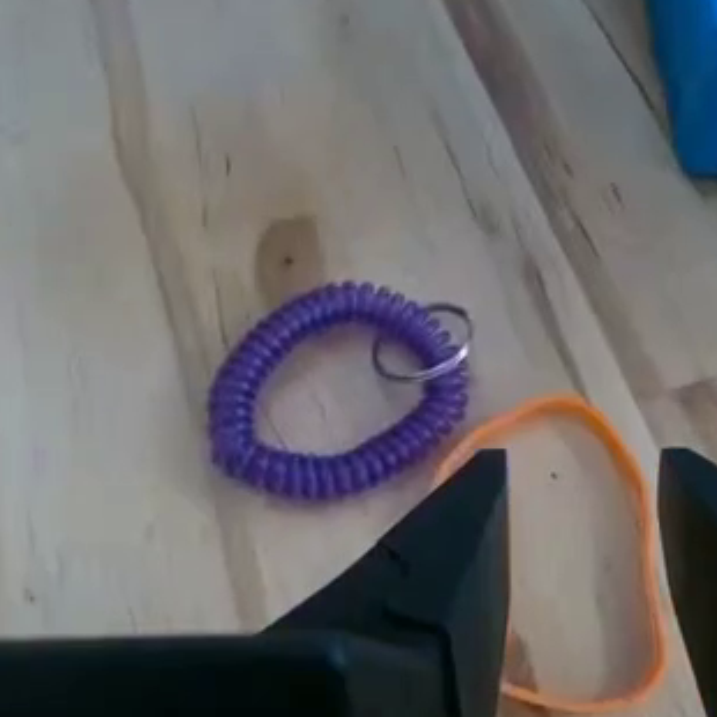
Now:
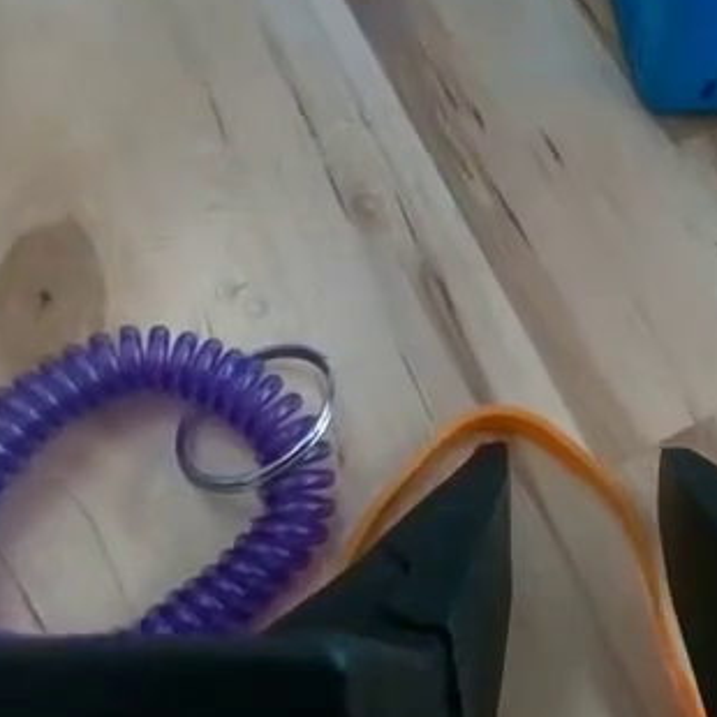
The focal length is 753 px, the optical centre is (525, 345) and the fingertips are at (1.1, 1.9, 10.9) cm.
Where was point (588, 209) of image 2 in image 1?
[639, 235]
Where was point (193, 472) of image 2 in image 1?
[381, 369]
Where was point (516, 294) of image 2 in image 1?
[586, 285]
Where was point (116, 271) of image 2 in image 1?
[333, 249]
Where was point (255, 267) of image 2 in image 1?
[419, 254]
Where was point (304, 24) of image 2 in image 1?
[456, 102]
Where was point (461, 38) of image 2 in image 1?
[560, 117]
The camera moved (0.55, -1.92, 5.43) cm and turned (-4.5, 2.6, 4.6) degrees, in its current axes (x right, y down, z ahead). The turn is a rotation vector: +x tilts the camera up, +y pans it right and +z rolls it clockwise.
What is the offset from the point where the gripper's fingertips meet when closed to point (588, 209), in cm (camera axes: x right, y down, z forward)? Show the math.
Match in image 1: (639, 235)
Lens distortion: small
Without the rotation = (639, 235) rotated by (4.5, -2.6, -4.6) degrees = (594, 167)
Parallax in y = 167 - 209 = -42 px
Pixels from centre = 167 - 345 = -178 px
Depth = (focal length * move down - pixels from centre * move ahead) / parallax = (753 * (-1.92) - (-178) * 5.43) / (-42) = (-1445.76 - (-966.54)) / (-42) = -479.22 / (-42) = 11.4 cm
Right of the camera = (x - centre x) * depth / focal length = (588 - 525) * 11.4 / 753 = 1.0 cm
Down from the camera = (y - centre y) * depth / focal length = (209 - 345) * 11.4 / 753 = -2.1 cm
From the fingertips = (right, down, depth) - fingertips = (1.0, -2.1, 11.4) - (1.1, 1.9, 10.9) = (-0.1, -4.0, 0.5) cm
If I closed now, would that point be between the fingertips? no
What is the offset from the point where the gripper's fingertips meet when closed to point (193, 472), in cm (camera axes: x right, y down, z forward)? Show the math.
Match in image 1: (381, 369)
Lens distortion: small
Without the rotation = (381, 369) rotated by (4.5, -2.6, -4.6) degrees = (345, 323)
Parallax in x = 345 - 193 = 152 px
Pixels from centre = 345 - 525 = -180 px
Depth = (focal length * move right - pixels from centre * move ahead) / parallax = (753 * 0.55 - (-180) * 5.43) / 152 = (414.15 - (-977.4)) / 152 = 1391.55 / 152 = 9.2 cm
Right of the camera = (x - centre x) * depth / focal length = (193 - 525) * 9.2 / 753 = -4.1 cm
Down from the camera = (y - centre y) * depth / focal length = (472 - 345) * 9.2 / 753 = 1.6 cm
From the fingertips = (right, down, depth) - fingertips = (-4.1, 1.6, 9.2) - (1.1, 1.9, 10.9) = (-5.2, -0.3, -1.7) cm
If I closed now, would that point be between the fingertips? no
